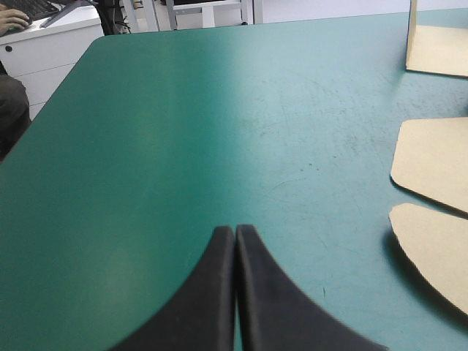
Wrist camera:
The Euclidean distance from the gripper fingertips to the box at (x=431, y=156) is 13.4 inches.
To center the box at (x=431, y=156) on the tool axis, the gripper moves 8.4 inches right and 2.5 inches down.
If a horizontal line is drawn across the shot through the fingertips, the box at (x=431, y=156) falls above it.
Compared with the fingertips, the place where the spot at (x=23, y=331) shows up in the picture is lower.
